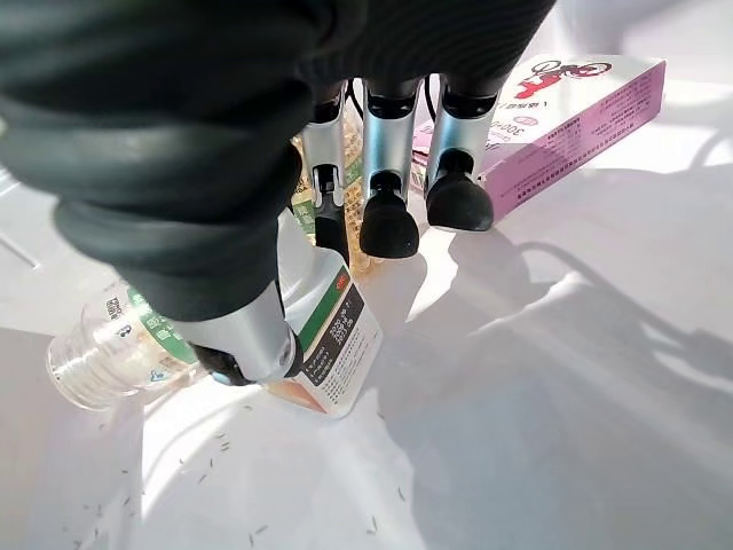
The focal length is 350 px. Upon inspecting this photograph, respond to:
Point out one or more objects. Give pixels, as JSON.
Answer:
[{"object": "white medicine bottle", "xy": [337, 332]}, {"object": "pink box", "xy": [572, 115]}]

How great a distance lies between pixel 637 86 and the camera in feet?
0.524
